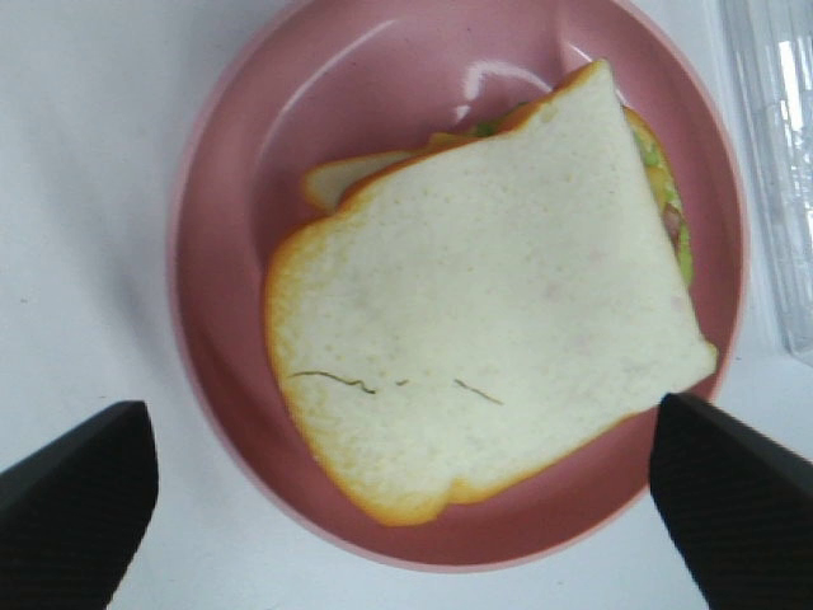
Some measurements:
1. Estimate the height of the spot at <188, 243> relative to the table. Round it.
It's 1 inch up.
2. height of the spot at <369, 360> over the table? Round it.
It's 2 inches up.
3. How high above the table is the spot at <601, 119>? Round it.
Its height is 2 inches.
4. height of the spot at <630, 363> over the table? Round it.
It's 2 inches up.
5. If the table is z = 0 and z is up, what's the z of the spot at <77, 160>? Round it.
Its height is 0 inches.
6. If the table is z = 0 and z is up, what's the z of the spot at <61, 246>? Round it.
Its height is 0 inches.
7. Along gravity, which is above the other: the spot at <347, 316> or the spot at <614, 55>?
It's the spot at <347, 316>.
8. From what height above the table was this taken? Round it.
The camera is at 9 inches.
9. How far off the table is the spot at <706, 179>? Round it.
It's 1 inch up.
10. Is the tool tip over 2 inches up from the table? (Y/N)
Y
